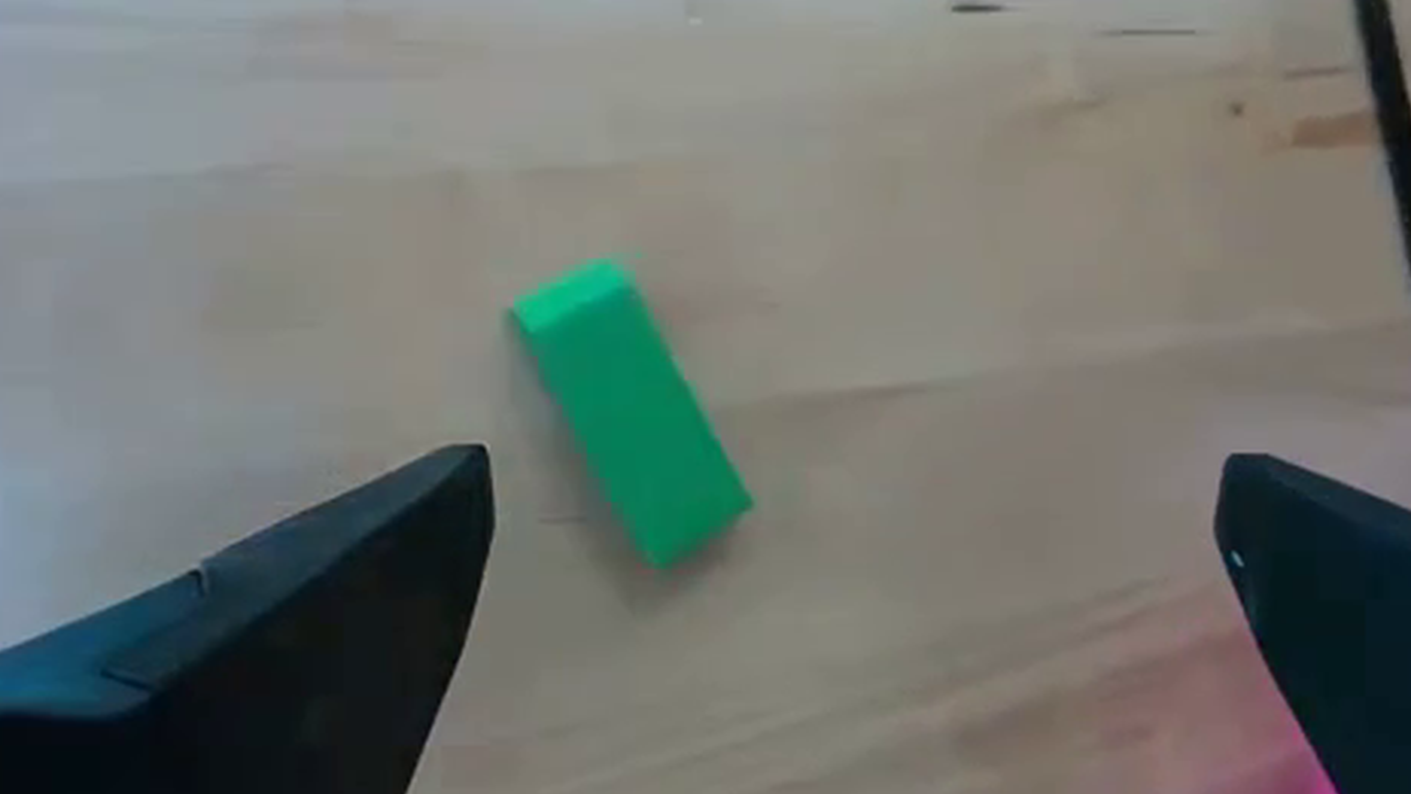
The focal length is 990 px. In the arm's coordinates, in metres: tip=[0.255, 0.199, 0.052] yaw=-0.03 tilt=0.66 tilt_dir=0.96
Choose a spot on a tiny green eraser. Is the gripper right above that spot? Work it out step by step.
Tiny green eraser: pixel (664, 470)
Spot straight below the gripper: (711, 507)
Offset right in the picture ≈ -0.008 m
Offset up in the picture ≈ 0.006 m
Picture right, in the arm's axes = (cos(yaw), sin(yaw)) = (cos(-0.03), sin(-0.03)) = (1.000, -0.030)
Picture up, in the arm's axes = (-sin(yaw), cos(yaw)) = (0.030, 1.000)
Move = offset right × picture right + offset up × picture up = -0.008 × (1.000, -0.030) + 0.006 × (0.030, 1.000) = (-0.008, 0.006) m
New position = tip + move = (0.255, 0.199) + (-0.008, 0.006) = (0.247, 0.205) m
Distance to move = √((-0.008)² + 0.006²) = 0.010 m
Lined up (within 0.02 m)? 0.010 < 0.02, so yes
